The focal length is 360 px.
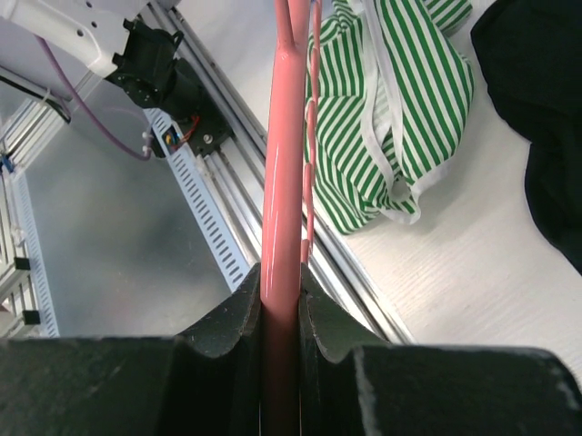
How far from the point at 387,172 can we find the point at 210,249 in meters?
0.268

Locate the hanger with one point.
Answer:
(283, 136)

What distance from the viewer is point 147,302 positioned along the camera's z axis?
0.526 m

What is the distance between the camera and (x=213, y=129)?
52.4cm

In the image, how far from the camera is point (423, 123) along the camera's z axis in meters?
0.318

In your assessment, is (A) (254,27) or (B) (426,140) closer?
(B) (426,140)

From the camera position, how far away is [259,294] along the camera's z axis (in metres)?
0.105

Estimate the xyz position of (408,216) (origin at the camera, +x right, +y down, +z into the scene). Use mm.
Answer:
(114, -4, 344)

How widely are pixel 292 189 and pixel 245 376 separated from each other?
0.191ft

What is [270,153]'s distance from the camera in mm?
110

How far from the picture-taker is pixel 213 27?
0.592 metres

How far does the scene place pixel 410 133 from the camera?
0.324 metres

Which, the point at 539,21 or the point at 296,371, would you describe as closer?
the point at 296,371

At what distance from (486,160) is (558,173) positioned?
6.3cm

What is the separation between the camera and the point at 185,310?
0.489 metres

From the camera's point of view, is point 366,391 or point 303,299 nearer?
point 366,391

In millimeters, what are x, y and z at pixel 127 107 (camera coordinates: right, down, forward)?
(-303, -211, 656)

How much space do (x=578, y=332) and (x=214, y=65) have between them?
0.570 metres
